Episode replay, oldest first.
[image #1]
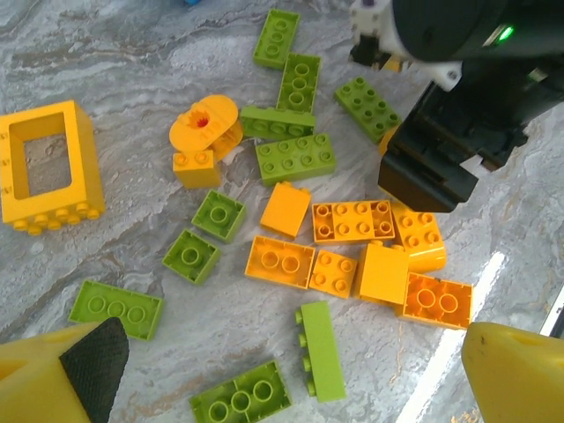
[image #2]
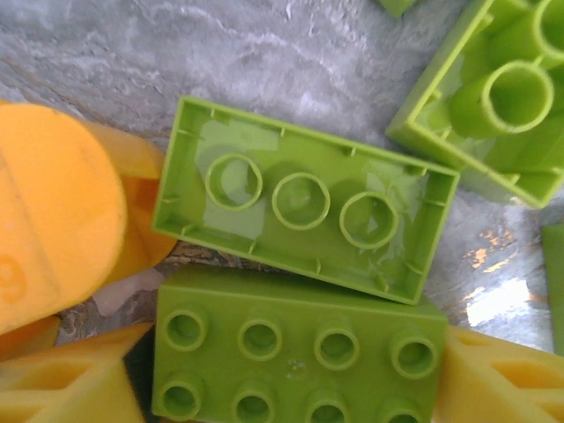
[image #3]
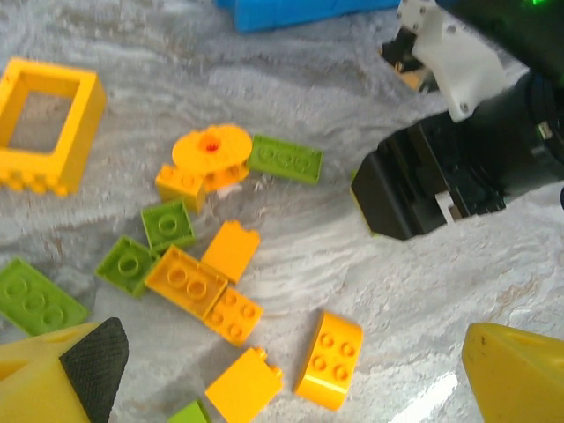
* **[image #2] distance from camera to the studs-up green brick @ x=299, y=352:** 7.4 cm
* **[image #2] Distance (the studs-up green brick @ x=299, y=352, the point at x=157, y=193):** 4.8 cm
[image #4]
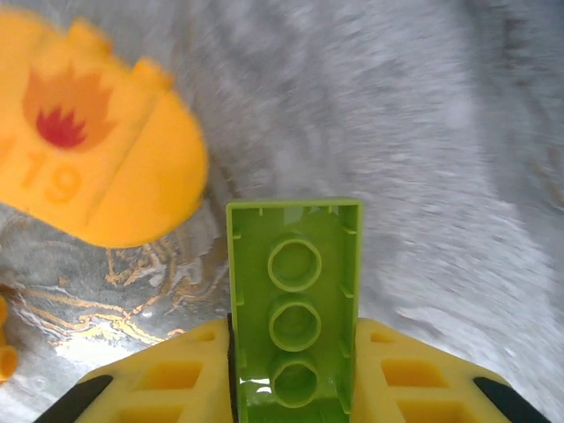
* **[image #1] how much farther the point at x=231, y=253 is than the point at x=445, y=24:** 16.8 cm
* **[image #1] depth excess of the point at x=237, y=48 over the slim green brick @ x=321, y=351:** 11.7 cm
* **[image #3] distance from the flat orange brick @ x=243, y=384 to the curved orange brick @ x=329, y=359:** 6.3 cm
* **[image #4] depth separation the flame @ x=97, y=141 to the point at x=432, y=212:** 4.9 cm
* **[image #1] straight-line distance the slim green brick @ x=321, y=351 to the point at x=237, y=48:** 29.6 cm
